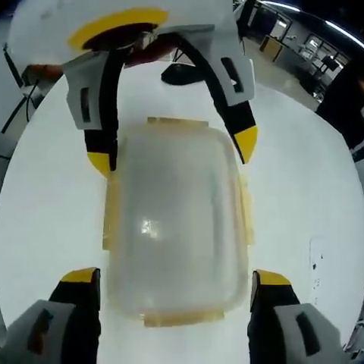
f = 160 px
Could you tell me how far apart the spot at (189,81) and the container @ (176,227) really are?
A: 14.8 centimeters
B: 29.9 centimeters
B
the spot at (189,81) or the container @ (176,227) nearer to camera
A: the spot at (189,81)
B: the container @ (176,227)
B
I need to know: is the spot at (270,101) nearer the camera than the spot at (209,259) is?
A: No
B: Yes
A
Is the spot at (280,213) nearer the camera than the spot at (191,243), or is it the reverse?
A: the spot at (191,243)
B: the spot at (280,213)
A
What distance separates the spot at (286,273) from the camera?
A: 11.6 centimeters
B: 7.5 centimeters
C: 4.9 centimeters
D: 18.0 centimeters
D
